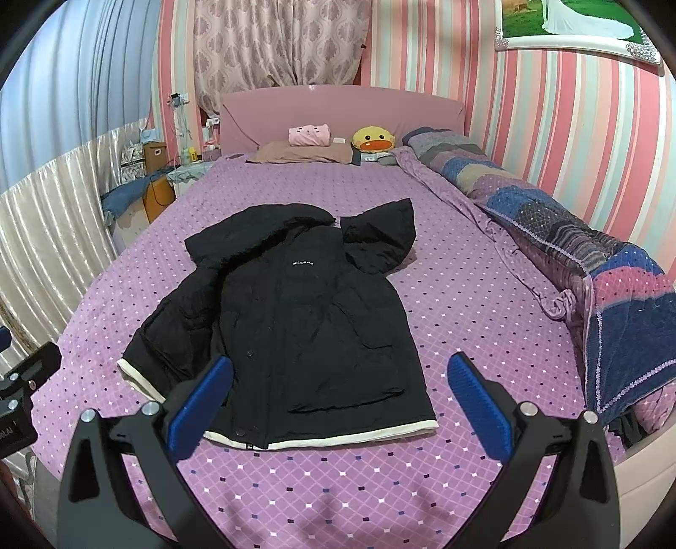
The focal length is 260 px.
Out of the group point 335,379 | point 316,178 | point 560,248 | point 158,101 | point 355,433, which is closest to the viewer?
point 355,433

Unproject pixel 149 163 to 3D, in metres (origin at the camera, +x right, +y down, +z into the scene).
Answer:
(-1.495, -0.916, 1.524)

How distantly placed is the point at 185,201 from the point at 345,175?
79.3cm

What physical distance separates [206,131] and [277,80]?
694mm

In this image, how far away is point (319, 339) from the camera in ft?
1.38

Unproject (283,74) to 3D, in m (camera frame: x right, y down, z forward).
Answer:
(-0.394, -1.472, 1.439)

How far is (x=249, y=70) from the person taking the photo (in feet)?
4.52

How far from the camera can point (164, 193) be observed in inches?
63.01

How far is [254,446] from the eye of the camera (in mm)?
298

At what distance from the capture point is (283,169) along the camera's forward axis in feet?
4.38

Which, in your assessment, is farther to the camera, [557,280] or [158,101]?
[158,101]

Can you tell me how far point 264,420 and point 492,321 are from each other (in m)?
0.51

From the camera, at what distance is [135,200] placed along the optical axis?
1394 mm

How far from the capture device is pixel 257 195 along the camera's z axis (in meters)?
1.02

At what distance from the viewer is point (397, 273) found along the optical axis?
64.4cm

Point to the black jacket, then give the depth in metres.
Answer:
[304,321], 0.457 metres

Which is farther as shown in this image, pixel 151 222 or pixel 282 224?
pixel 151 222

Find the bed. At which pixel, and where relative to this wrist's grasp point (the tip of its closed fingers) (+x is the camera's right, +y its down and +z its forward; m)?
[465,296], offset (0.306, 0.005, 0.454)

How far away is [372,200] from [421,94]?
121.9 centimetres
